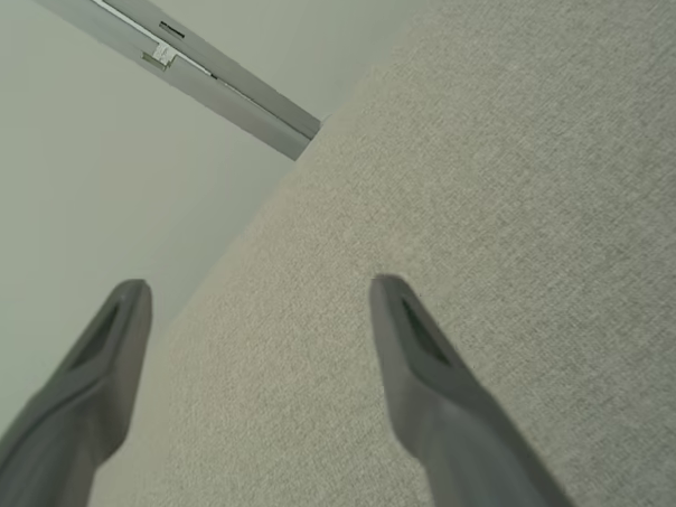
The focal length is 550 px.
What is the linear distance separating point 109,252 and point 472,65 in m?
0.652

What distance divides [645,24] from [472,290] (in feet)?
0.403

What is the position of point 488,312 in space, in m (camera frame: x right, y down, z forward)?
(0.057, 0.023, 0.223)

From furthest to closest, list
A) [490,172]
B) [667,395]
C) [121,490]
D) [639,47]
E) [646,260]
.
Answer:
[121,490] > [490,172] > [639,47] > [646,260] > [667,395]

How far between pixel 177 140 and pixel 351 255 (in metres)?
0.505

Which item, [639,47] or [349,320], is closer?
[639,47]

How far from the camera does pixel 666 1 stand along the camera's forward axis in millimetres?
230

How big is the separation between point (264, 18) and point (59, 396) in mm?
692

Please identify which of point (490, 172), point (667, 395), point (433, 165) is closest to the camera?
point (667, 395)

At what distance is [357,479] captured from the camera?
0.233 meters

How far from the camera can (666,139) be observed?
0.664 ft

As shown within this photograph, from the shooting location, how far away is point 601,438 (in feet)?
0.575

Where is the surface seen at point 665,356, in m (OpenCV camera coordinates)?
(0.092, 0.029, 0.172)

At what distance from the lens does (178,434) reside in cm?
37.3

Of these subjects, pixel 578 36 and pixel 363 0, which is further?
pixel 363 0

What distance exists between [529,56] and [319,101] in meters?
0.512

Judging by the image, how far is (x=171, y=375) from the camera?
0.438 m

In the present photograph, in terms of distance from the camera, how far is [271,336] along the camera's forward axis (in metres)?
0.334

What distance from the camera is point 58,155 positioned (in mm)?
703

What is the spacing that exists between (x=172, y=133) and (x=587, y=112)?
1.962ft

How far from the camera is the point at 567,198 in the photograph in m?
0.220

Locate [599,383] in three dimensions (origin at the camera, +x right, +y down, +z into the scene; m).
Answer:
(0.079, 0.040, 0.182)
